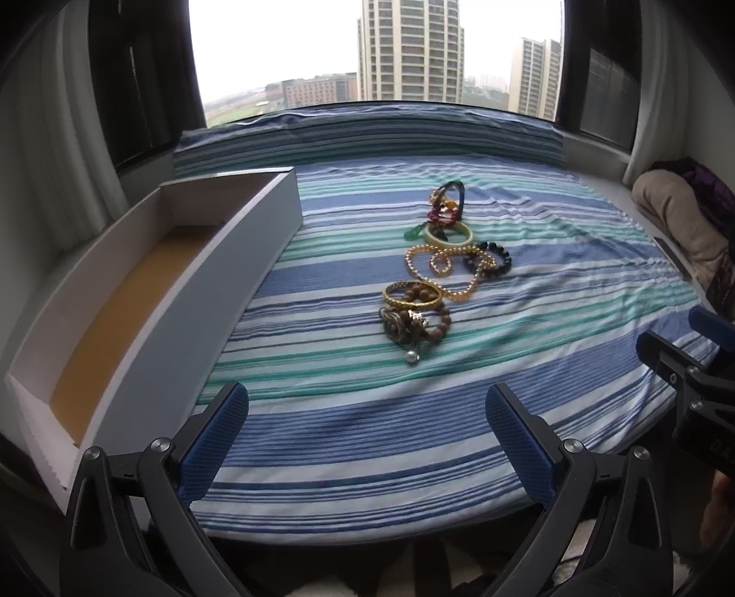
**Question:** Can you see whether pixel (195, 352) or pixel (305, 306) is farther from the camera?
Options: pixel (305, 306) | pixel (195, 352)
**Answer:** pixel (305, 306)

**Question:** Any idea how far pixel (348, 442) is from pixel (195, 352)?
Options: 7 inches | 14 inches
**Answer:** 7 inches

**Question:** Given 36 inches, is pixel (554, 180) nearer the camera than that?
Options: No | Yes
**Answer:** Yes

